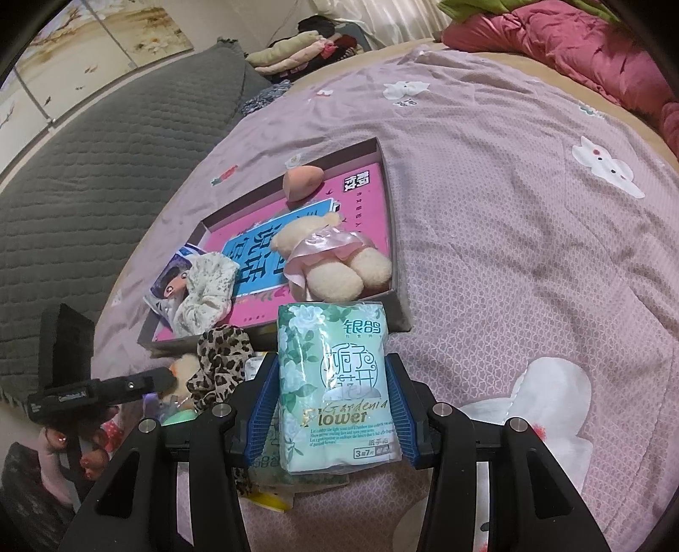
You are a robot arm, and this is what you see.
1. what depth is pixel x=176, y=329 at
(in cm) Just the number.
22.2
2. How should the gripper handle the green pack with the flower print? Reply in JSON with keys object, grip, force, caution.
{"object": "green floral soft pack", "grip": "hold it by its two sides between the jaws", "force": "light to moderate", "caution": "the plastic wrap is soft, so don't squeeze hard enough to crush or tear it"}
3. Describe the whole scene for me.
A gripper with blue pads holds a green floral pack above a bed with a pale pinkish-purple sheet printed with white cartoon animals. Behind it is a shallow box with a bright pink and blue inside, holding a plush teddy bear, a white scrunched cloth item and a small peach-coloured object. A grey quilted headboard, folded clothes and a pink quilt are around the bed, and a hand holding a black device shows at the left.
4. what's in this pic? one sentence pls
A two-jawed gripper is holding a green floral pack over a bed, with an open box containing a teddy bear and other small items behind it.
